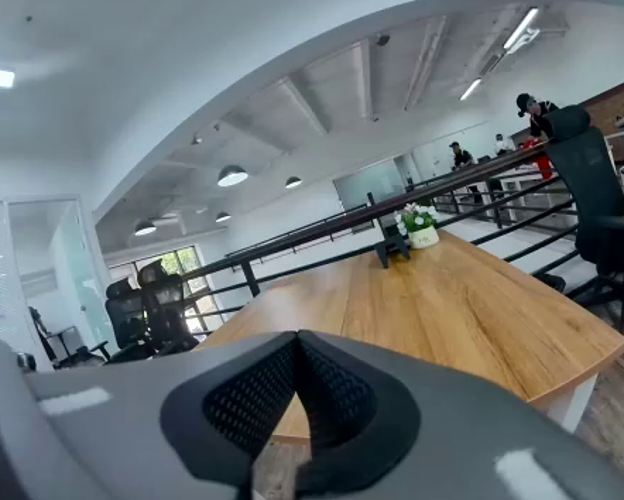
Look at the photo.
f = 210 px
[request] depth from camera for the plant at 417,225
(Unit: centimetres) Reply in plain English.
[reply] Estimated at 84.6 cm.
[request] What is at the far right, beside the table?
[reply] It is a black office chair with a headrest.
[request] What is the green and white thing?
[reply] It is a small potted plant with white flowers.
[request] the spot at pixel 319,287 further from lens than the spot at pixel 151,269
Reply YES or NO.
[reply] NO
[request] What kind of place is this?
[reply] It looks like an open office with white walls and a black railing.
